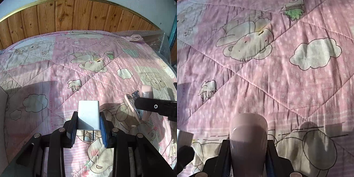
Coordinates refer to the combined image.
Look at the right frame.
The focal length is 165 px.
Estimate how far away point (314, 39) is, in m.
0.195
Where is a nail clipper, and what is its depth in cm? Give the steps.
Location: (247, 155)
Endpoints: (230, 152), (266, 152)
Apparent span = 266 - 230 = 36 px
True span ~ 2.2 cm
Distance = focal length * true span / apparent span = 165 * 2.2 / 36 = 10.1 cm
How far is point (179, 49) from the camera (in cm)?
33.6
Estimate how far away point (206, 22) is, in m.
0.322
